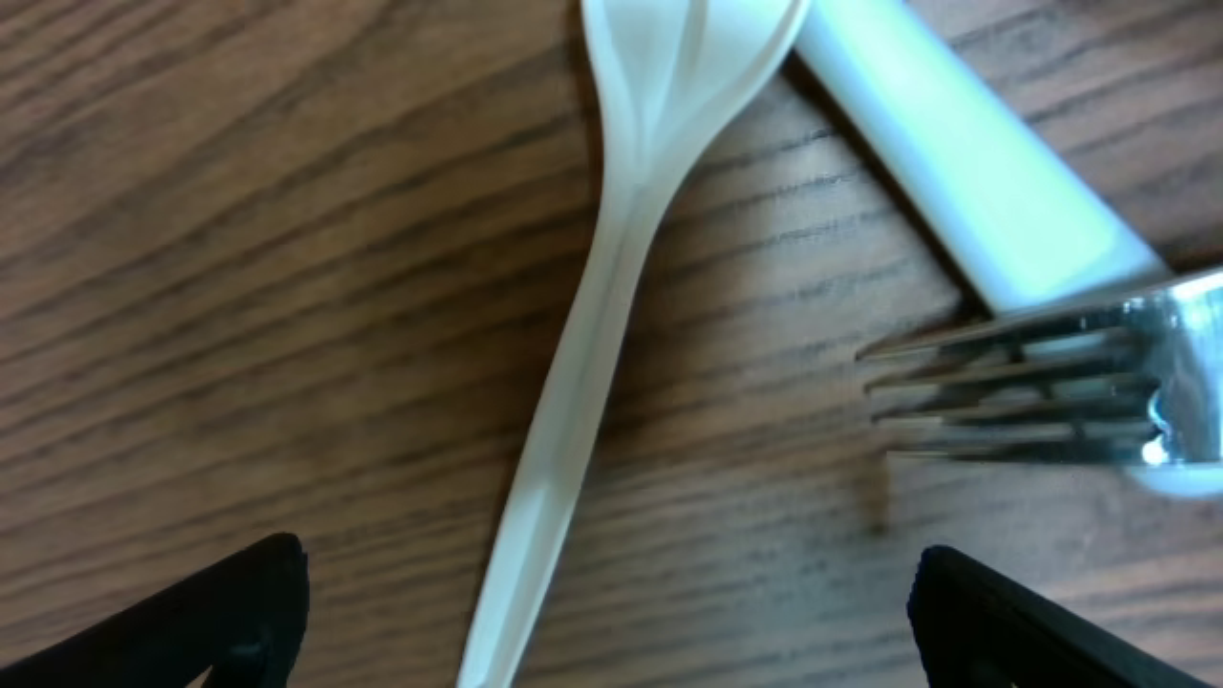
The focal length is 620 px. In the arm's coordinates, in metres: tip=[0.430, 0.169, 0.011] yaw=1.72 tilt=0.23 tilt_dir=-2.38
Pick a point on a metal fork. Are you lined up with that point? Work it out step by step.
Metal fork: at (1115, 364)
Spot straight below the gripper: (620, 515)
Offset right in the image ≈ 0.068 m
Offset up in the image ≈ 0.034 m
Image right, in the arm's axes = (cos(yaw), sin(yaw)) = (cos(1.72), sin(1.72)) = (-0.149, 0.989)
Image up, in the arm's axes = (-sin(yaw), cos(yaw)) = (-0.989, -0.149)
Move = offset right × image right + offset up × image up = 0.068 × (-0.149, 0.989) + 0.034 × (-0.989, -0.149) = (-0.044, 0.062) m
Target = tip + move = (0.430, 0.169) + (-0.044, 0.062) = (0.386, 0.231) m
Distance to move = √((-0.044)² + 0.062²) = 0.076 m
Lined up (within 0.02 m)? 0.076 ≥ 0.02, so no
